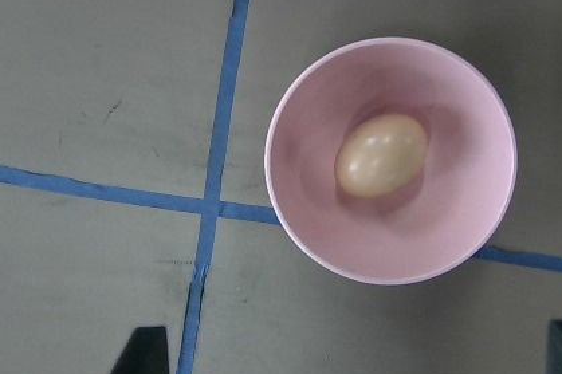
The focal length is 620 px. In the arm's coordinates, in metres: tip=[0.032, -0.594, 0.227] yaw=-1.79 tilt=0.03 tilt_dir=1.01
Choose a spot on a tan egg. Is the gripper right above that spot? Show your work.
Tan egg: at (382, 154)
Going straight down, the gripper lands at: (335, 179)
Error right in the picture ≈ 0.027 m
Error up in the picture ≈ 0.015 m
Picture right, in the arm's axes = (cos(yaw), sin(yaw)) = (cos(-1.79), sin(-1.79)) = (-0.217, -0.976)
Picture up, in the arm's axes = (-sin(yaw), cos(yaw)) = (0.976, -0.217)
Move = error right × picture right + error up × picture up = 0.027 × (-0.217, -0.976) + 0.015 × (0.976, -0.217) = (0.009, -0.030) m
New position = tip + move = (0.032, -0.594) + (0.009, -0.030) = (0.041, -0.624) m
Length of the move = √(0.009² + (-0.030)²) = 0.031 m
Lined up (within 0.02 m)? 0.031 ≥ 0.02, so no
